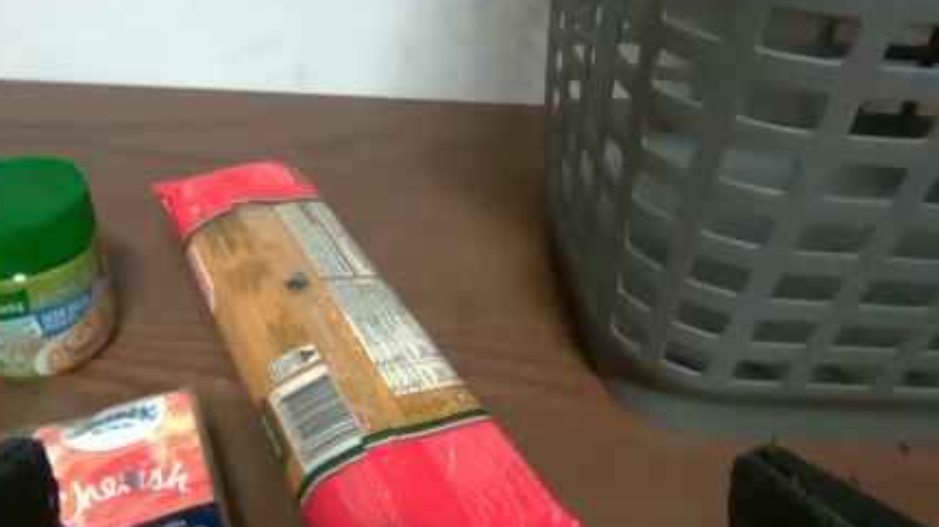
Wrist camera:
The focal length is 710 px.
**Give me the side offset to the jar at pixel [7, 207], measured from the fingertips.**
Left 159 mm

**Estimate how far the red pasta packet at pixel [438, 521] sits to the left or right of the gripper tips.**
Right 16 mm

**How far away from the viewer does the red pasta packet at pixel [438, 521] sit?**
239 mm

**Estimate how much forward motion is left before the fingertips come level with the jar at pixel [7, 207].**
193 mm

